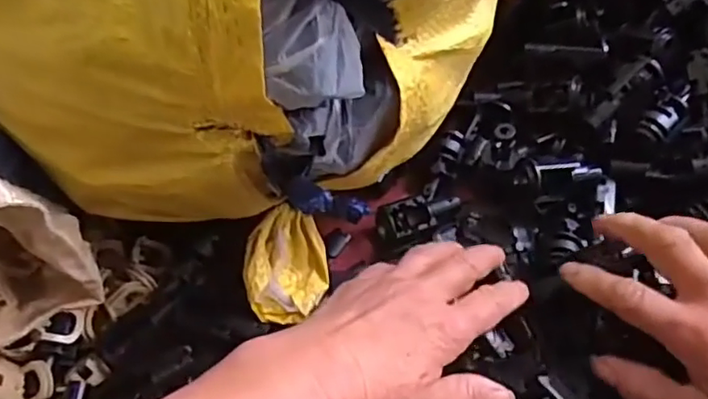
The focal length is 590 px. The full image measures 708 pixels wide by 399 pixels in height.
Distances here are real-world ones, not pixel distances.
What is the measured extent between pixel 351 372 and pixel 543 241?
165mm

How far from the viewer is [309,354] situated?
241mm

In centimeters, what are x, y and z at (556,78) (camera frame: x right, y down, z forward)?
(13.6, -8.1, 40.0)

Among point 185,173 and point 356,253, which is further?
point 356,253

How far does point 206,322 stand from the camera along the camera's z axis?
13.37 inches

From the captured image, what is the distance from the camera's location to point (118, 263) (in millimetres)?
364

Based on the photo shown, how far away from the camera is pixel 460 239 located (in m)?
0.372

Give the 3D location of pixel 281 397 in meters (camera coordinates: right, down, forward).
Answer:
(-0.027, 0.074, 0.222)

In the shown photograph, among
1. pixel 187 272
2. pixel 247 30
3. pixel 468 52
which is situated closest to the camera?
pixel 247 30

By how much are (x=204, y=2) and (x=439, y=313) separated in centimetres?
17.0

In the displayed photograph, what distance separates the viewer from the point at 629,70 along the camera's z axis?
0.364m

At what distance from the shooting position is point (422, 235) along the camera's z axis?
1.208ft

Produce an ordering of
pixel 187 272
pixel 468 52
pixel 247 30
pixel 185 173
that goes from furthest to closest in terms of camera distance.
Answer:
pixel 187 272 → pixel 468 52 → pixel 185 173 → pixel 247 30

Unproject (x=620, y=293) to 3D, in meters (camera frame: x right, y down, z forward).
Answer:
(0.130, 0.046, 0.289)

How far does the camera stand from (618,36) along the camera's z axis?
392 millimetres

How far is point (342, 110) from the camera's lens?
0.837 feet

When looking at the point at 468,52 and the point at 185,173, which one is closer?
the point at 185,173

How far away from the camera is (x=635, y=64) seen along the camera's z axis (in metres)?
0.363

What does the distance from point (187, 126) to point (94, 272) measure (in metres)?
0.092

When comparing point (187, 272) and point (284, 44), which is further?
point (187, 272)

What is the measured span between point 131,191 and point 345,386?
0.441 feet

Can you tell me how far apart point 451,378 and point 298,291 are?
0.106m
